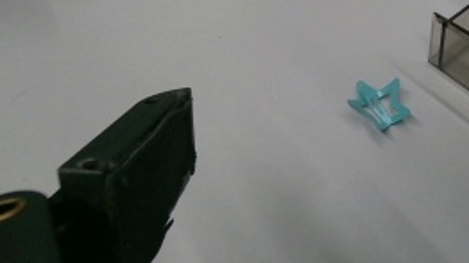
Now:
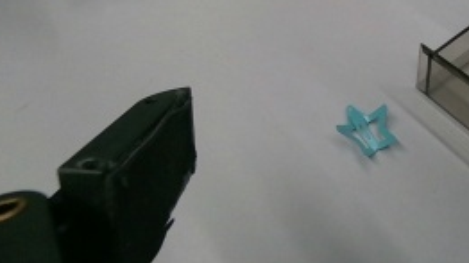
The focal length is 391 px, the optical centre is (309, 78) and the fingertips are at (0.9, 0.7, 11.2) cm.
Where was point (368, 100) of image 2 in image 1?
[378, 75]
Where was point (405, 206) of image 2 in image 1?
[422, 180]
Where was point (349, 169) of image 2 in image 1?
[362, 145]
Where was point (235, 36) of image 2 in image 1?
[237, 18]
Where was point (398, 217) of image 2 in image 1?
[415, 191]
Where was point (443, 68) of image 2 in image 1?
[458, 38]
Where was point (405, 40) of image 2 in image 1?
[414, 15]
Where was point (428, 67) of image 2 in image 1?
[442, 39]
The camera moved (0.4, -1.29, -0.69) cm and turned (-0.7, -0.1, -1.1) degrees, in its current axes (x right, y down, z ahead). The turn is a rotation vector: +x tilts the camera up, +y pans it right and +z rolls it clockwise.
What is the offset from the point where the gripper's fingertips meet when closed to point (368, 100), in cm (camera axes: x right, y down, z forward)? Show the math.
Match in image 1: (378, 75)
Lens distortion: small
With the camera's turn undone = (378, 75) rotated by (0.7, 0.1, 1.1) degrees = (379, 72)
Shift in y = 72 - 100 = -28 px
Pixels from centre = 72 - 78 = -6 px
Depth = (focal length * move down - pixels from centre * move ahead) / shift = (391 * (-1.29) - (-6) * (-0.69)) / (-28) = (-504.39 - 4.14) / (-28) = -508.53 / (-28) = 18.2 cm
Right of the camera = (x - centre x) * depth / focal length = (368 - 309) * 18.2 / 391 = 2.7 cm
Down from the camera = (y - centre y) * depth / focal length = (100 - 78) * 18.2 / 391 = 1.0 cm
From the fingertips = (right, down, depth) - fingertips = (2.7, 1.0, 18.2) - (0.9, 0.7, 11.2) = (1.8, 0.3, 7.0) cm
Between the fingers? no
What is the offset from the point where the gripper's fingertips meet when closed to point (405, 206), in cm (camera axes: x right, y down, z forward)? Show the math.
Match in image 1: (422, 180)
Lens distortion: small
With the camera's turn undone = (422, 180) rotated by (0.7, 0.1, 1.1) degrees = (420, 177)
Shift in y = 177 - 206 = -29 px
Pixels from centre = 177 - 78 = 99 px
Depth = (focal length * move down - pixels from centre * move ahead) / shift = (391 * (-1.29) - 99 * (-0.69)) / (-29) = (-504.39 - (-68.31)) / (-29) = -436.08 / (-29) = 15.0 cm
Right of the camera = (x - centre x) * depth / focal length = (405 - 309) * 15.0 / 391 = 3.7 cm
Down from the camera = (y - centre y) * depth / focal length = (206 - 78) * 15.0 / 391 = 4.9 cm
From the fingertips = (right, down, depth) - fingertips = (3.7, 4.9, 15.0) - (0.9, 0.7, 11.2) = (2.8, 4.2, 3.8) cm
Between the fingers? no
